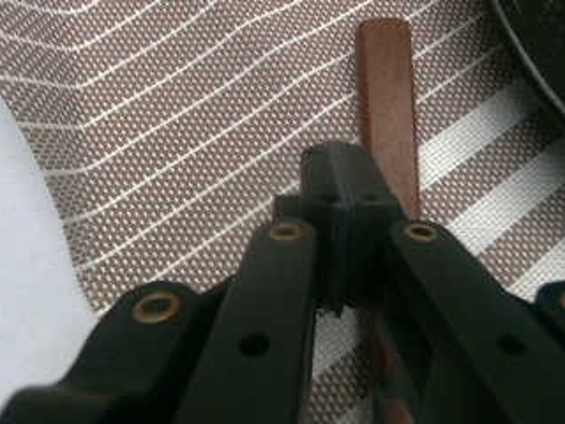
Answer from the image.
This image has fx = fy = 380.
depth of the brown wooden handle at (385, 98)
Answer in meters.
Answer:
~0.100 m
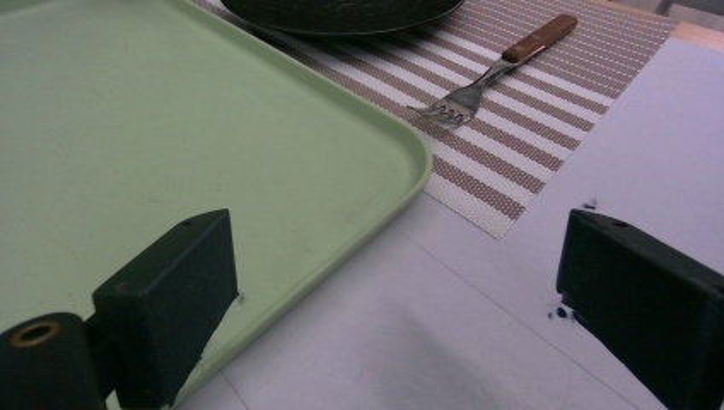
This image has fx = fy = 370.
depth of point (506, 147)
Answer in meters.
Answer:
~0.207 m
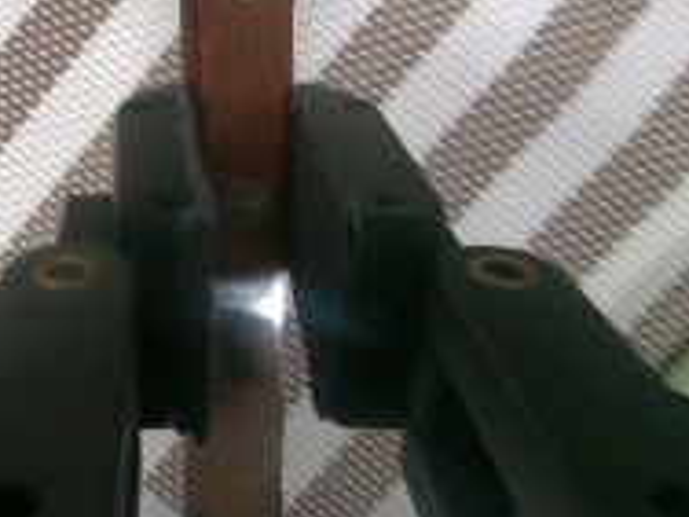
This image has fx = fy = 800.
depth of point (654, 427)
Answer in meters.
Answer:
~0.066 m
